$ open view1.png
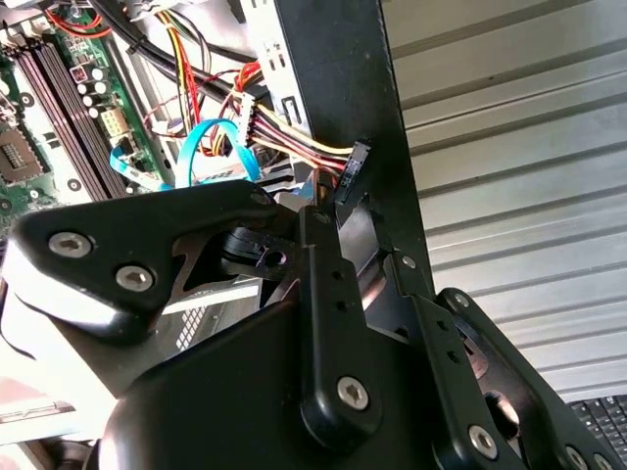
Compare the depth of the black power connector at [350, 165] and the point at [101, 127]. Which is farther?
the point at [101, 127]
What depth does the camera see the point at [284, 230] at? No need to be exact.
0.12 meters
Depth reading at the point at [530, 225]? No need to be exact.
0.36 meters
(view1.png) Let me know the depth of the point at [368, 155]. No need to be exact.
0.16 meters
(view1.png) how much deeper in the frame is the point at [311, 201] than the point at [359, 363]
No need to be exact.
0.07 meters
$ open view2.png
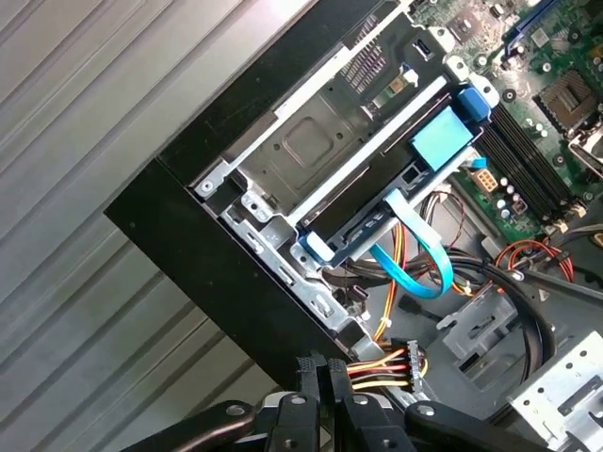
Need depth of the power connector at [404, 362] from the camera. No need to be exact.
0.18 meters
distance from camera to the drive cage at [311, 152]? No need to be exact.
0.34 meters
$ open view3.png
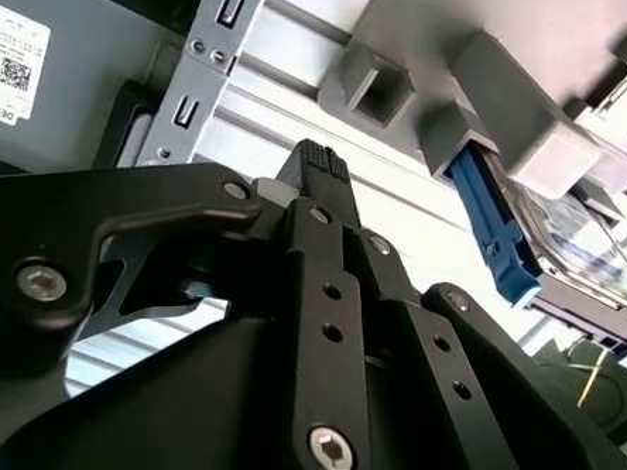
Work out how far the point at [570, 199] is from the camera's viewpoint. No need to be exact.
0.35 meters
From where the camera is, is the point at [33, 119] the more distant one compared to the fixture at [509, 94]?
no
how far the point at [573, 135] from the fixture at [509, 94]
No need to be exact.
0.06 meters
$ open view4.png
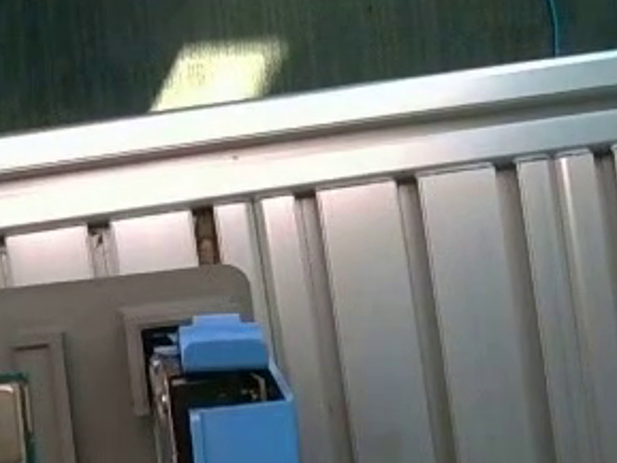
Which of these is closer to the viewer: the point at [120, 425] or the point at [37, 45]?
the point at [120, 425]
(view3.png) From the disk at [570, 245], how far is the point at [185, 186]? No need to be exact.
0.24 meters
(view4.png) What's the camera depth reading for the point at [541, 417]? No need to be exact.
0.34 meters
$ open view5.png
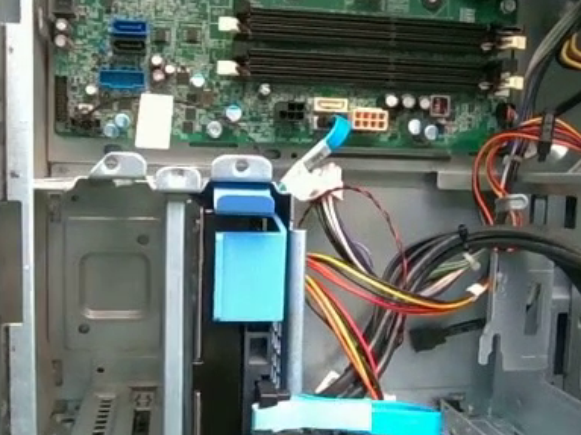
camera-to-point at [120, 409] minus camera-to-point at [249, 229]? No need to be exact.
0.11 meters
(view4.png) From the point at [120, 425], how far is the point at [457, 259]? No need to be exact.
0.15 meters
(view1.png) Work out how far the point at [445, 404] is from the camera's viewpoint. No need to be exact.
0.07 meters
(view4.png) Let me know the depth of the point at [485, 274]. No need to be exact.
0.34 meters
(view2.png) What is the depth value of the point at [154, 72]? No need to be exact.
0.33 meters
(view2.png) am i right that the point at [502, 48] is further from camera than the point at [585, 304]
yes
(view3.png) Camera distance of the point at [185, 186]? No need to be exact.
0.11 meters
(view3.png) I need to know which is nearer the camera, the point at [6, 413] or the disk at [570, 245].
the point at [6, 413]
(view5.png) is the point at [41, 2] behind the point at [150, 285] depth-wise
no
